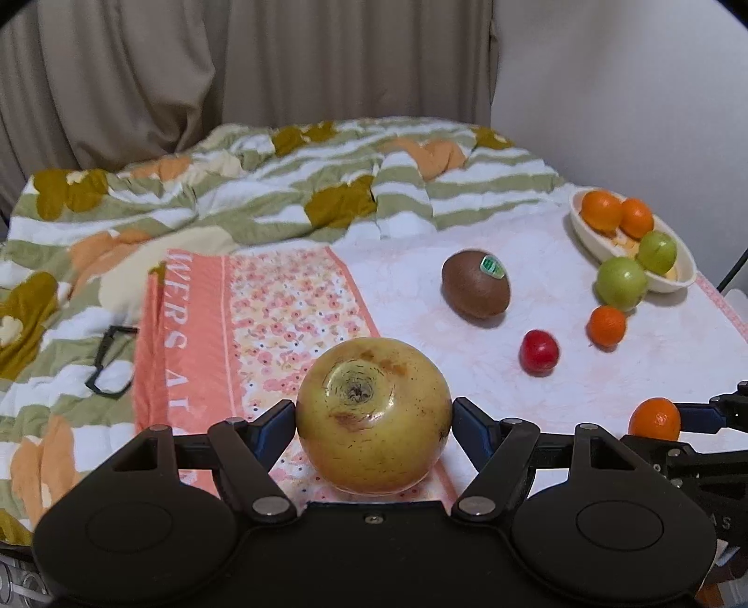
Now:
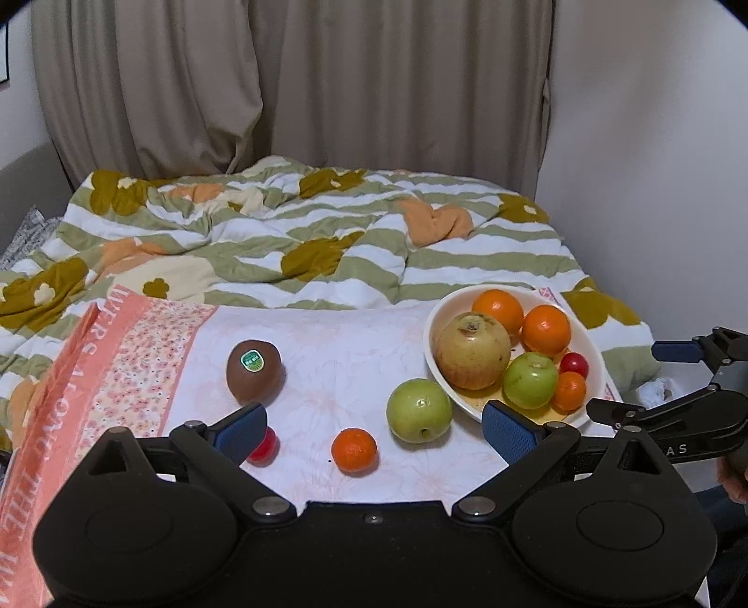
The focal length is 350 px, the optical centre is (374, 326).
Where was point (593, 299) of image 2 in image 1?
hidden
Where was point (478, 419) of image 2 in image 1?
[656, 280]
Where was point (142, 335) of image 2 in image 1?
[262, 295]
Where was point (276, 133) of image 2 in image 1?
[225, 101]
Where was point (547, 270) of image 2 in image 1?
[545, 187]
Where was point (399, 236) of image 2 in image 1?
[413, 171]
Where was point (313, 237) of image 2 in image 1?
[320, 188]
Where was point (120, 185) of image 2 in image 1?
[70, 180]
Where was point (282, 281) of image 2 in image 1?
[312, 233]
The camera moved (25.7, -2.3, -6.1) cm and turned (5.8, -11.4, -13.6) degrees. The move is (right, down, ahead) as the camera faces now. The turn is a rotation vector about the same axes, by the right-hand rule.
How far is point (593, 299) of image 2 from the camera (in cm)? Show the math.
In image 1: hidden, so can't triangulate
Estimated depth ~ 57.8 cm
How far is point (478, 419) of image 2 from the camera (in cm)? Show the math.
In image 1: (656, 280)
Lens distortion: too large to triangulate
Estimated depth ~ 27.0 cm
